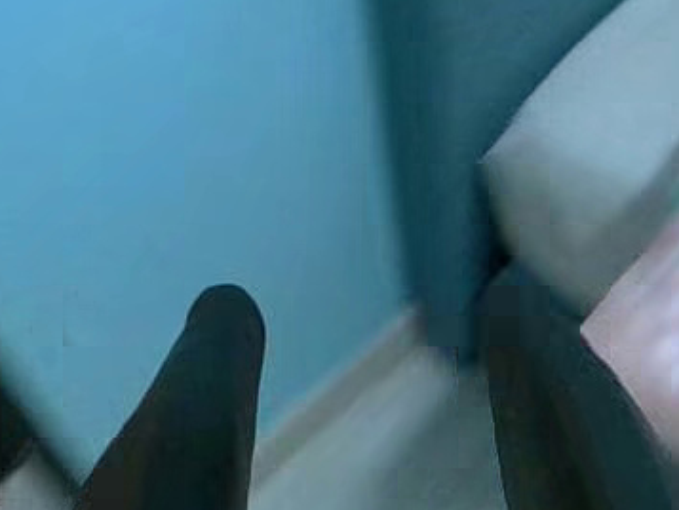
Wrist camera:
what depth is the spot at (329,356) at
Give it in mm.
917 millimeters.
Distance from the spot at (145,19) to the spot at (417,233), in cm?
44.5 centimeters.
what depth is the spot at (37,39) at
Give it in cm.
48.9 centimeters.
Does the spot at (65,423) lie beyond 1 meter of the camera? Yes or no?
No.
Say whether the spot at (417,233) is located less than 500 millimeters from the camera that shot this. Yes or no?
No.
